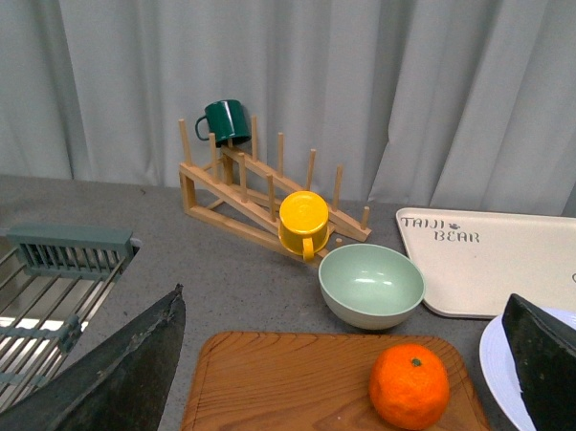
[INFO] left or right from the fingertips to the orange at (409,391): Right
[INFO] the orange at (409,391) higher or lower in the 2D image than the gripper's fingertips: Lower
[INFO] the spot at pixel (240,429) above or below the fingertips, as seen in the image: Below
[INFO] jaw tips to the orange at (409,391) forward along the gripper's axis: 14.6 centimetres
